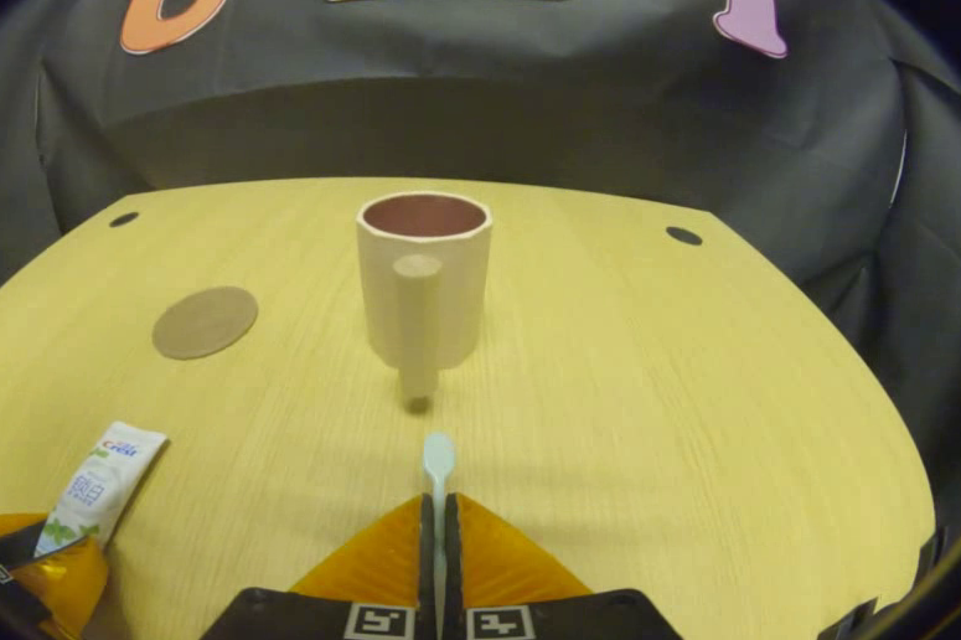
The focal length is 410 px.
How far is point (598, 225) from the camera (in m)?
0.454
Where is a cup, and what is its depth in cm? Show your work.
Position in the image: (424, 228)
Opposite edges: (363, 295), (484, 295)
Size in pixels = 484 - 363 = 121 px
Real size: about 7.0 cm
Distance = focal length * real size / size in pixels = 410 * 7.0 / 121 = 23.7 cm
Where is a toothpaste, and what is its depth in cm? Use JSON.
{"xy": [104, 480], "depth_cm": 16.6}
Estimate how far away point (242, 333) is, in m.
0.282
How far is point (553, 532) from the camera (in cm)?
17.5
